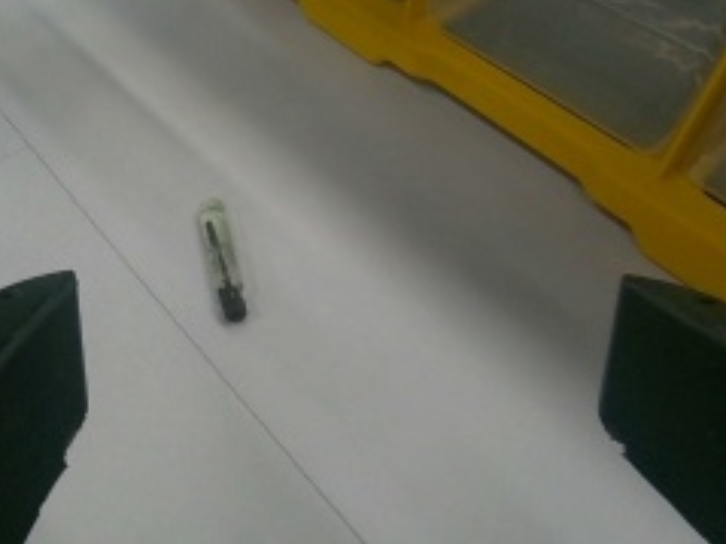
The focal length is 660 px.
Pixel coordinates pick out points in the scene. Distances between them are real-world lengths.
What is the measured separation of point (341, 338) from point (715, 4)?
0.487ft

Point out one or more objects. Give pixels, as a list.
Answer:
- small clear vial (220,262)

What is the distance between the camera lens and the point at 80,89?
0.961ft

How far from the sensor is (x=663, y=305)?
0.091m

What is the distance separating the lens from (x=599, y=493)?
0.653 ft

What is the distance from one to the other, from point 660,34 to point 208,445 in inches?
7.52

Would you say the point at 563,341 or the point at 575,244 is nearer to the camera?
the point at 563,341

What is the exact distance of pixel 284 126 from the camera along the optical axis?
11.18 inches

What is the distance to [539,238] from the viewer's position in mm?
253

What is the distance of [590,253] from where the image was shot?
0.820ft

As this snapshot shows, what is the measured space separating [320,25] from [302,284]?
0.151 meters

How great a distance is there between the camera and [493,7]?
0.259 metres

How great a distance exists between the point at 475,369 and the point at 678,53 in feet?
0.384

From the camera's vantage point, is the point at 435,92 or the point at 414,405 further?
the point at 435,92

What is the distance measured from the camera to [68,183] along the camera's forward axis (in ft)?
0.851

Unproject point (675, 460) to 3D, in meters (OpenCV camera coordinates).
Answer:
(0.040, 0.024, 0.090)

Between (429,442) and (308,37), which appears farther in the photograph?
(308,37)

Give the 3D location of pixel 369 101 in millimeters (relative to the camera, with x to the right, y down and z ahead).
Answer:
(2, -75, 295)
